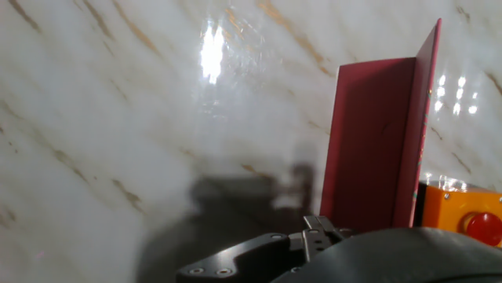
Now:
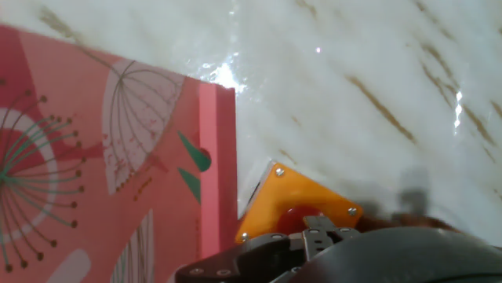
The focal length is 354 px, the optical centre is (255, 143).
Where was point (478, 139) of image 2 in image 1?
out of view
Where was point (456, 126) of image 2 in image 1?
out of view
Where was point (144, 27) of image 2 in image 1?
[338, 22]
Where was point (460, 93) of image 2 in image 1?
out of view
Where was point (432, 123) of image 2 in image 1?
out of view
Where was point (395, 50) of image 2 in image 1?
out of view
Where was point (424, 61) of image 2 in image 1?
out of view
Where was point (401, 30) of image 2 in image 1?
out of view
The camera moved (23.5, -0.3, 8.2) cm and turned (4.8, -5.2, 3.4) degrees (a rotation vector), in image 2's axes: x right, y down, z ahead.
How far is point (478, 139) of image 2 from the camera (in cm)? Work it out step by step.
Same point in image 1: out of view, so can't triangulate
Depth by eye ≈ 34.5 cm
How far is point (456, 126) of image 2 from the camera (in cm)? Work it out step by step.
Same point in image 1: out of view, so can't triangulate
Depth by eye ≈ 34.5 cm
